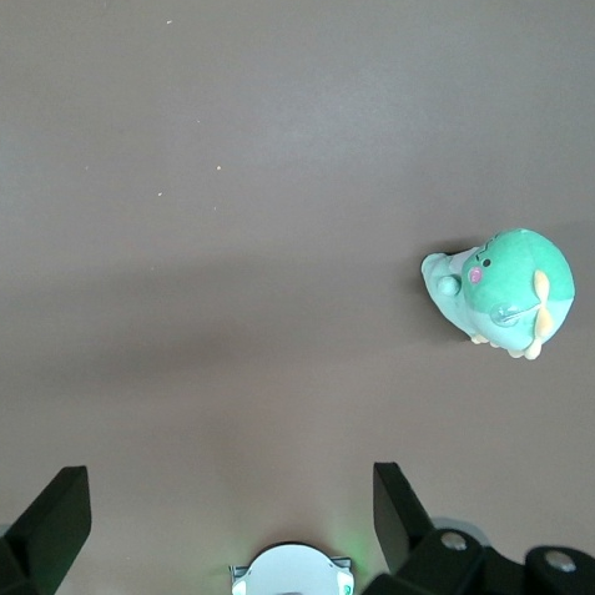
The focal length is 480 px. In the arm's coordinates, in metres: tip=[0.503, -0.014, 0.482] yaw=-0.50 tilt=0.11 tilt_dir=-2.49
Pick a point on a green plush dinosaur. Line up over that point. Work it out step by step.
Green plush dinosaur: at (503, 291)
Where the gripper would land: (268, 263)
Gap right in the picture ≈ 0.234 m
Gap up in the picture ≈ -0.004 m
Picture right, in the arm's axes = (cos(yaw), sin(yaw)) = (cos(-0.50), sin(-0.50)) = (0.878, -0.479)
Picture up, in the arm's axes = (-sin(yaw), cos(yaw)) = (0.479, 0.878)
Move = gap right * picture right + gap up * picture up = 0.234 * (0.878, -0.479) + (-0.004) * (0.479, 0.878) = (0.204, -0.116) m
Goal = tip + move = (0.503, -0.014) + (0.204, -0.116) = (0.707, -0.130) m
Length of the move = sqrt(0.204^2 + (-0.116)^2) = 0.235 m
Lined up before the move (within 0.02 m)? 0.235 >= 0.02, so no
